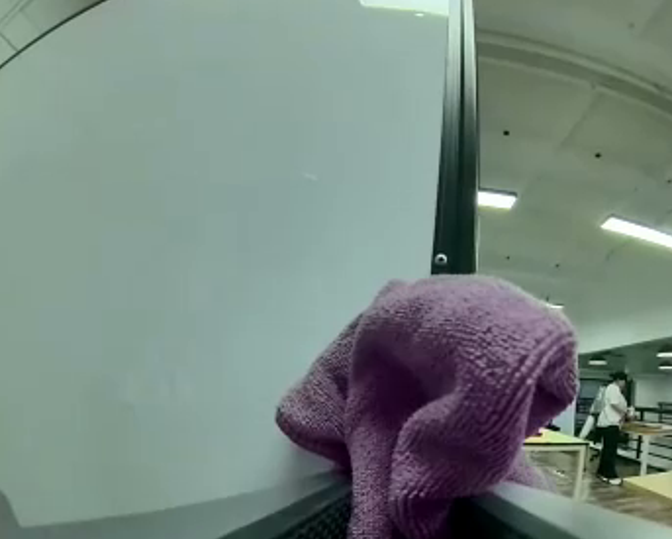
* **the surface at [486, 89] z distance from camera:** 218.2 centimetres
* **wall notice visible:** No
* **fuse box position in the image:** Can't see any fuse box
